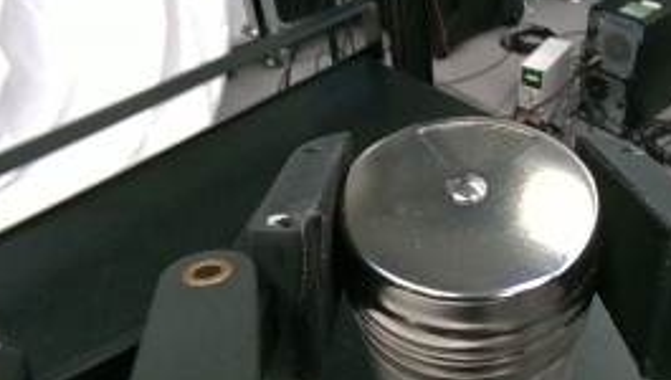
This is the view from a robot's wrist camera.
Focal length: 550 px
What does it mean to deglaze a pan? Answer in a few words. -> Loosening browned bits with liquid
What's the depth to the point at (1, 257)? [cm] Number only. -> 22.9
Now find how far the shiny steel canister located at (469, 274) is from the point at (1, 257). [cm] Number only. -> 21.5
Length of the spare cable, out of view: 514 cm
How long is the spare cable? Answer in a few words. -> 514 cm
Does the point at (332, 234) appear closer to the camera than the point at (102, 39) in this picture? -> Yes.
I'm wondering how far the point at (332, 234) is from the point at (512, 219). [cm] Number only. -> 2.6
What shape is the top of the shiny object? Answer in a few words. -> Round, like a disc
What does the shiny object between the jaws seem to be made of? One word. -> Metal
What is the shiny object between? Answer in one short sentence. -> The shiny object is between the two dark gripper jaws.
